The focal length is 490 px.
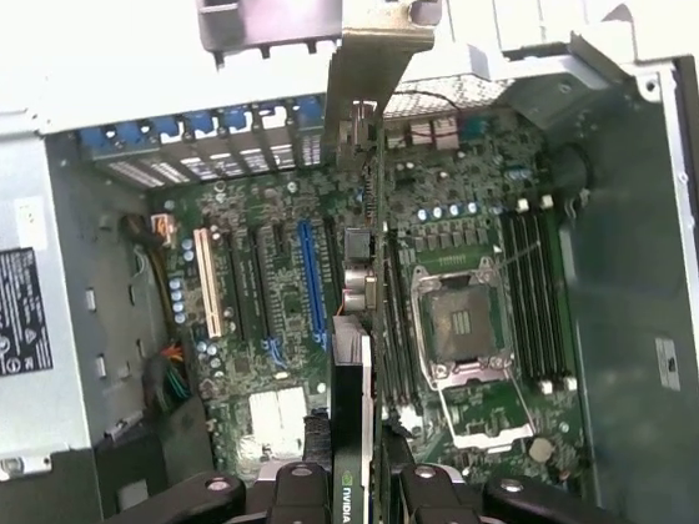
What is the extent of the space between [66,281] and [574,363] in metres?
0.379

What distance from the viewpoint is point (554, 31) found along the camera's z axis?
0.439 metres

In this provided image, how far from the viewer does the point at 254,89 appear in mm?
250

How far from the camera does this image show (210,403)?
390 millimetres

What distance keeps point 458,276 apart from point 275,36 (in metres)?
0.254

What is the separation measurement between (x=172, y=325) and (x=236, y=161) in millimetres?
142

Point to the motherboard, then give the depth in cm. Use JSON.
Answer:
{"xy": [271, 349], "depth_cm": 39.2}

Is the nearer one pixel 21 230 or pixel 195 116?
pixel 21 230

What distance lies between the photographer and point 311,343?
0.396 m

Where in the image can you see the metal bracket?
(370,89)

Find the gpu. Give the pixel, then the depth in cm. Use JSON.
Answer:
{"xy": [351, 402], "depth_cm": 13.1}

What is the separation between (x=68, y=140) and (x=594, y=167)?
340 millimetres

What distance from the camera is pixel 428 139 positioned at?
1.245 ft

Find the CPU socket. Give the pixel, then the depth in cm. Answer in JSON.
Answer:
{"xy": [463, 321], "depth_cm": 40.4}

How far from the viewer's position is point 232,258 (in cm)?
39.4

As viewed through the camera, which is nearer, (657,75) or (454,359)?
(657,75)

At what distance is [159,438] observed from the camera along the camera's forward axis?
10.93 inches

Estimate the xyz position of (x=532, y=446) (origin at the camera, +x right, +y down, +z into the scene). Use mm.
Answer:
(150, 151, 402)

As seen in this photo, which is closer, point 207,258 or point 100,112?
point 100,112

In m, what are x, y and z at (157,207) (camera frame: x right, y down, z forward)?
(-0.155, -0.044, 0.393)

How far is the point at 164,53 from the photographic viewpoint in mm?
417
